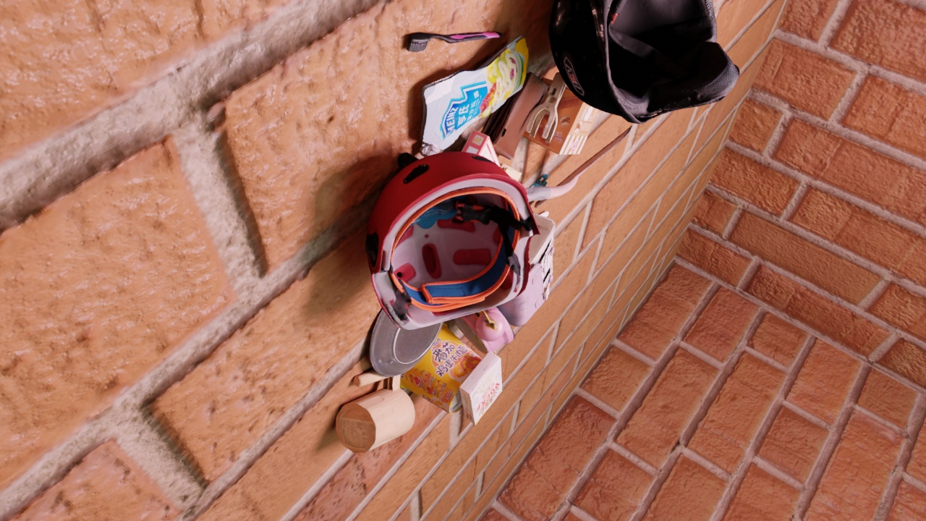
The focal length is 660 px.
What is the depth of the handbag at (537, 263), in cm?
116.2
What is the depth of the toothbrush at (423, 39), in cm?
74.9
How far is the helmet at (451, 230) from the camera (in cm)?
79.6
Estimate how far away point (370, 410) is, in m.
1.004
